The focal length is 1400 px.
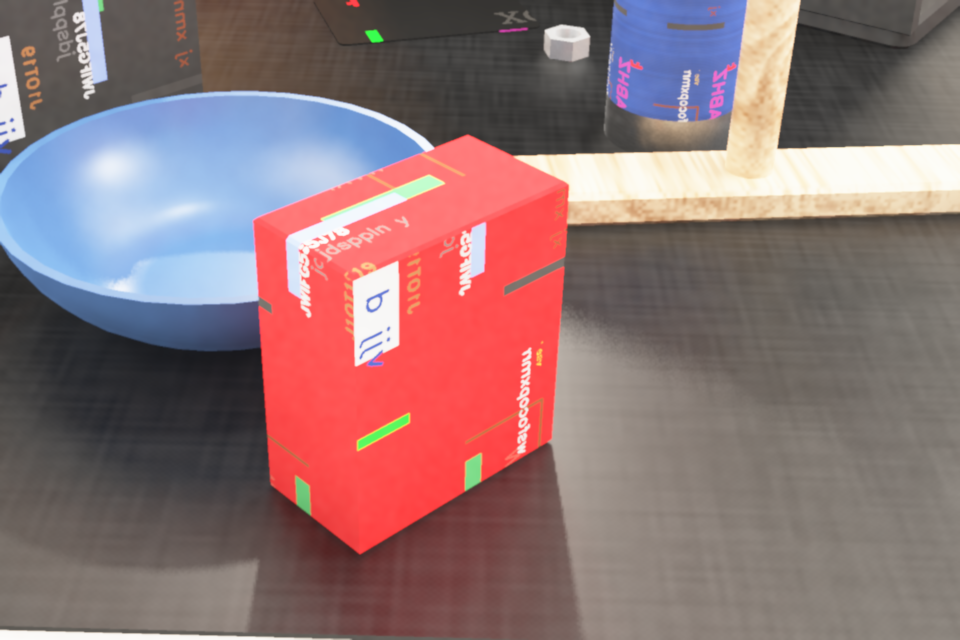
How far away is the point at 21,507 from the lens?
324 mm

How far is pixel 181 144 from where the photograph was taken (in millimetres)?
436

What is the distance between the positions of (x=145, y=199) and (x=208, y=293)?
49mm

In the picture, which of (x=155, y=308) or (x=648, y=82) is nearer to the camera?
(x=155, y=308)

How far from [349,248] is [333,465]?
5.2 centimetres

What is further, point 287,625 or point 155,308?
point 155,308

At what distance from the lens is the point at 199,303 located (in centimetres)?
33.6

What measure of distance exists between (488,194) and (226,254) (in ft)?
0.442

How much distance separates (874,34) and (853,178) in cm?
15.2

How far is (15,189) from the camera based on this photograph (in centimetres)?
38.9

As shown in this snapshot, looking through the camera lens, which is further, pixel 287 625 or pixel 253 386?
pixel 253 386

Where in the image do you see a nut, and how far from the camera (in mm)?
[566, 43], 553 mm

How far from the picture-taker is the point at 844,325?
400 mm

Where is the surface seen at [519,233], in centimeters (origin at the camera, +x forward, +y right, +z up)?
(30.6, 0.9, 1.9)

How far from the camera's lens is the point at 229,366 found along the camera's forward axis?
14.72 inches

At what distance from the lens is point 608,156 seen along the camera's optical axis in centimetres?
45.9

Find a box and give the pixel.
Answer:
[410, 334]

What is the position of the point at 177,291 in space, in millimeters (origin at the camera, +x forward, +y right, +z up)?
(397, -86, 8)

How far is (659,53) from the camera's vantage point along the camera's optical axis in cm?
46.5
